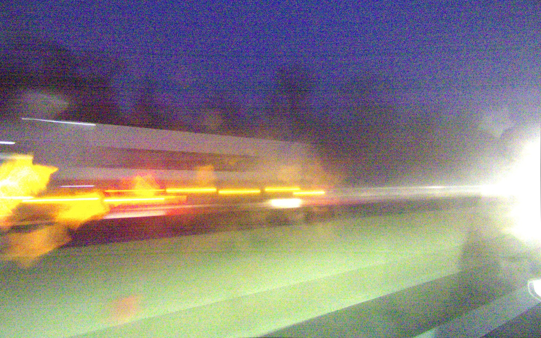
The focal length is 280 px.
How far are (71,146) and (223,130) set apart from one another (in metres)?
7.03

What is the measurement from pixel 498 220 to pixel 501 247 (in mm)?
609

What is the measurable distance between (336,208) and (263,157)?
1110cm

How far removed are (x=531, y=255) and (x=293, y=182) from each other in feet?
43.6

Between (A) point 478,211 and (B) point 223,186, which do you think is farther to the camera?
(B) point 223,186

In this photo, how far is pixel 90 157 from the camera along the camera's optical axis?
1246 cm

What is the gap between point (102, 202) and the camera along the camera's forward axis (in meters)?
12.6

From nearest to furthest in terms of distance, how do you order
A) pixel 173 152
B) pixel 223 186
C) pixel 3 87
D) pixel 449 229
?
pixel 449 229
pixel 173 152
pixel 223 186
pixel 3 87

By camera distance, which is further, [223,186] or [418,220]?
[223,186]

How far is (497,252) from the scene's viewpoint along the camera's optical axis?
5162 millimetres

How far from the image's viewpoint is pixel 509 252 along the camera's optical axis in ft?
17.5

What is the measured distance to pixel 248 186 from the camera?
1636cm

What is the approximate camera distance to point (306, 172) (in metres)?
18.7

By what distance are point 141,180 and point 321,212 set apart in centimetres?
1060

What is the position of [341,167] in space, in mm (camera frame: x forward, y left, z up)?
(49846, -12472, 554)

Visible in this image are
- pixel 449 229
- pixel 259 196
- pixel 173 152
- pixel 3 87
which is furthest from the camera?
pixel 3 87

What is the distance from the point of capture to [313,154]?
19.0 m

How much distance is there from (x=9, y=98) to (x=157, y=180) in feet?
80.1

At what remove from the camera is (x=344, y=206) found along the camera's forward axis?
6.21 metres

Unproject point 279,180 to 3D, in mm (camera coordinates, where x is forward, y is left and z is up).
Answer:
(17537, -462, -604)

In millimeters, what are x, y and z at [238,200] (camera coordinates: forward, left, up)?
(16069, 1983, -1650)

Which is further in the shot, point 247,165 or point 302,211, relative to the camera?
point 247,165

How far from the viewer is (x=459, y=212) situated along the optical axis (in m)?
4.92
